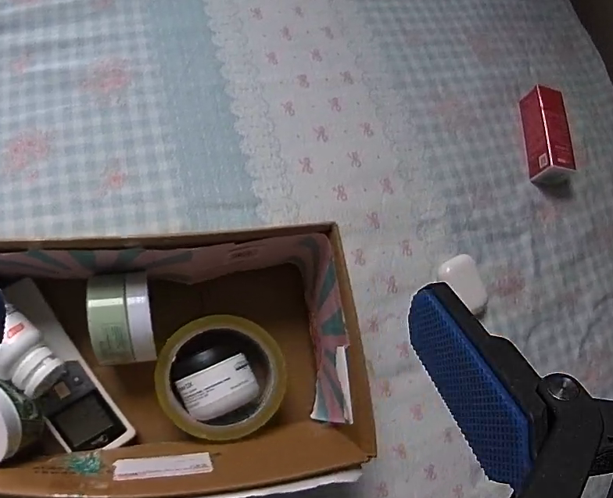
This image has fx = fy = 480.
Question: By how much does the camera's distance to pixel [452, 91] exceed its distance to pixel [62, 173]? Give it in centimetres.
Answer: 12.4cm

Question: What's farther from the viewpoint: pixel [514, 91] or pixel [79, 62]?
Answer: pixel [514, 91]

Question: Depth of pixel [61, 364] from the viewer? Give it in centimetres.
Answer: 30.7cm

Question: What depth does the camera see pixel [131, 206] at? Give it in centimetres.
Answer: 39.7cm

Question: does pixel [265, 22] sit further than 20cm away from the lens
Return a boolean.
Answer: true

